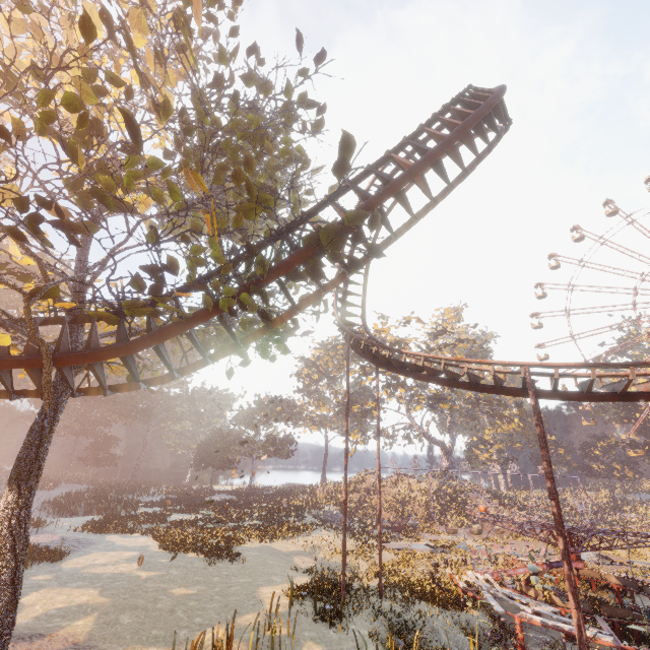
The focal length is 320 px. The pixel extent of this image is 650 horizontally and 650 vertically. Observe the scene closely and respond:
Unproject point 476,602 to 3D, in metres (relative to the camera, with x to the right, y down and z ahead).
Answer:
(7.33, 13.40, 15.68)

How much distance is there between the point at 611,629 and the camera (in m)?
13.7

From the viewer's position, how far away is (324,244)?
8391 mm

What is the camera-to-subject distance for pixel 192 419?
5756 cm

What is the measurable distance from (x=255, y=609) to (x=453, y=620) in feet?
26.8

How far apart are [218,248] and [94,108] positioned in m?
6.29

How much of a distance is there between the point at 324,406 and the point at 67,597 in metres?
56.7

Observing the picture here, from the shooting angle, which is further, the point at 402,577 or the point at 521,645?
the point at 402,577

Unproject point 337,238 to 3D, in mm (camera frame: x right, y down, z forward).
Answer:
(319, -2181, 8164)

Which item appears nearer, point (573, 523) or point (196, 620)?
point (196, 620)

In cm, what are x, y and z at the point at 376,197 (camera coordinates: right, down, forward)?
(142, -353, 901)

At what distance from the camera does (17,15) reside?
10.4 meters

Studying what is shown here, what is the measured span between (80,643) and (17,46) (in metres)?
16.0

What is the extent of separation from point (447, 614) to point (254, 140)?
18954 millimetres

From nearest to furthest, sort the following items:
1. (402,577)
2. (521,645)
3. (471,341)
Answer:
(521,645) < (402,577) < (471,341)

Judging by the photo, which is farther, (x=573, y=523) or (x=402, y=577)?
(x=573, y=523)

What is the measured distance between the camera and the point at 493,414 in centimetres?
5616

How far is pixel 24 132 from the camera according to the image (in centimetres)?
427

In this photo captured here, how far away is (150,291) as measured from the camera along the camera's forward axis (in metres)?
7.85

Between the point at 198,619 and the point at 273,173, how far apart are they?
16909 millimetres

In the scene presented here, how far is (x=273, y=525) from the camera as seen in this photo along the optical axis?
26.9 metres

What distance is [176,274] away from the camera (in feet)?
23.5

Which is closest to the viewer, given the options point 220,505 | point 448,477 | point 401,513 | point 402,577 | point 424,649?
point 424,649
